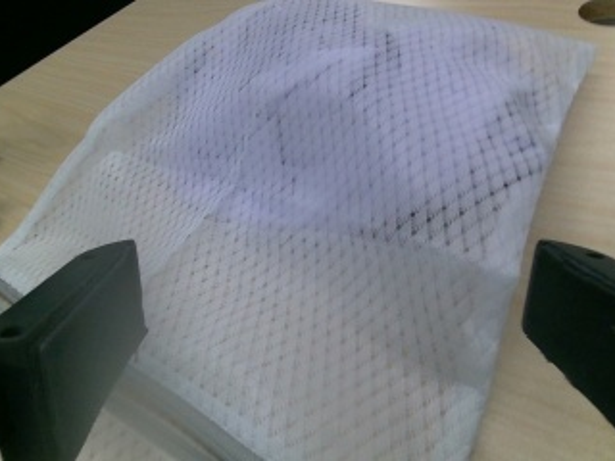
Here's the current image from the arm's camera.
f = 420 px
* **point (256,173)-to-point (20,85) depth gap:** 20.7 centimeters
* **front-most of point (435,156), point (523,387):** point (523,387)
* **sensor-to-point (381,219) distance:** 18.4 centimeters
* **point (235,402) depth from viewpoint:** 16.5 centimeters
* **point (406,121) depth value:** 19.7 centimeters
